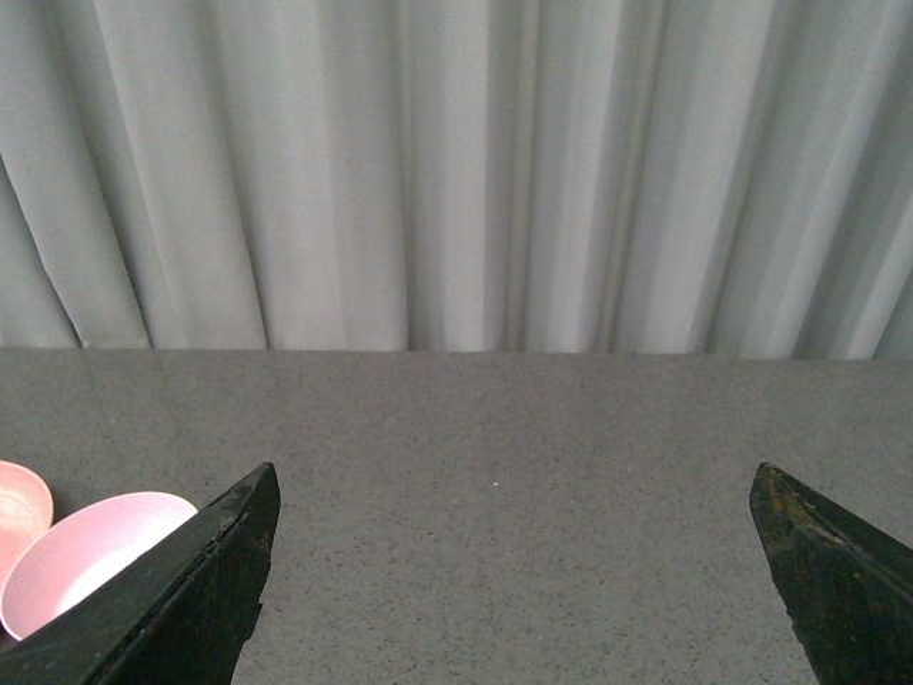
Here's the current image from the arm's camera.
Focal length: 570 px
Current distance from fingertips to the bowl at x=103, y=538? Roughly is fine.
approx. 44 centimeters
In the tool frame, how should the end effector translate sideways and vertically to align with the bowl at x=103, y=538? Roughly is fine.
left by 27 centimeters; down by 26 centimeters
